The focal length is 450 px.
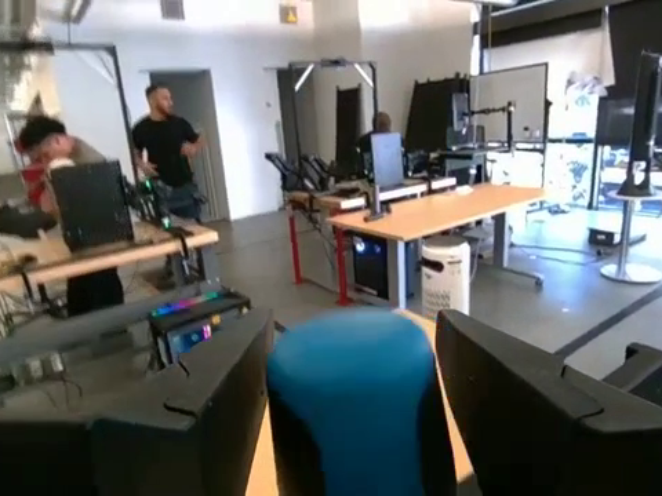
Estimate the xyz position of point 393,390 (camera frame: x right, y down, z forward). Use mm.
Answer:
(12, 27, 84)

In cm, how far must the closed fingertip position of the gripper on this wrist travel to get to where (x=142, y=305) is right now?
244.8

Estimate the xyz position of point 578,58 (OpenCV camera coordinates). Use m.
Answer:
(2.671, -2.051, 4.896)

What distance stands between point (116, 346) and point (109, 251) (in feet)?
3.272

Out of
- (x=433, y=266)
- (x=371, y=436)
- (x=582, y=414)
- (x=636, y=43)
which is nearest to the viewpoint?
(x=582, y=414)

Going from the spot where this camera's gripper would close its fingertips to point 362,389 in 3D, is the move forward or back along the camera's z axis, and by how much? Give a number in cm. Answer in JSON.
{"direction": "back", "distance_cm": 2.6}

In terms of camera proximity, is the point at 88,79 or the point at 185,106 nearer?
the point at 88,79

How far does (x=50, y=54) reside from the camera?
2.550m

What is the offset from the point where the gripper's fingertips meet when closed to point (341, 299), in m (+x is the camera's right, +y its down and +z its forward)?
(0.068, 0.374, 3.298)

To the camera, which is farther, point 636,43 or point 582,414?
point 636,43

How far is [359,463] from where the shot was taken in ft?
0.268

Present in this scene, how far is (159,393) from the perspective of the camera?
0.210 ft

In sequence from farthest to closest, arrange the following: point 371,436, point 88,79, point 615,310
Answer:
point 615,310 → point 88,79 → point 371,436

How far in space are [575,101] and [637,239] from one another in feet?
5.448

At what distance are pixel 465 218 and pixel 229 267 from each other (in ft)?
7.523

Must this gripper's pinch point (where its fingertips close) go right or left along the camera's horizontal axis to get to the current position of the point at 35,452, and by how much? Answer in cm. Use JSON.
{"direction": "left", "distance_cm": 3.0}

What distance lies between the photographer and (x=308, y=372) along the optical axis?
0.086 meters

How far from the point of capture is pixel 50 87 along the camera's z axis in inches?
105.65

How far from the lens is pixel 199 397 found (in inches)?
2.46

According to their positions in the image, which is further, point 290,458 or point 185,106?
point 185,106

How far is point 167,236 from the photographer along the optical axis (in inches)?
93.27

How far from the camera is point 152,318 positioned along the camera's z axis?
7.273ft

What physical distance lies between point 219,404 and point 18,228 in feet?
9.240

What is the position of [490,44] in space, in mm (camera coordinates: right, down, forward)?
(1959, -2510, 5567)

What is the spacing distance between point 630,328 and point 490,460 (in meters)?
3.417

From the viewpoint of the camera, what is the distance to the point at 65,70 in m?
2.613

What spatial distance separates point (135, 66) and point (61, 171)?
117.36 inches
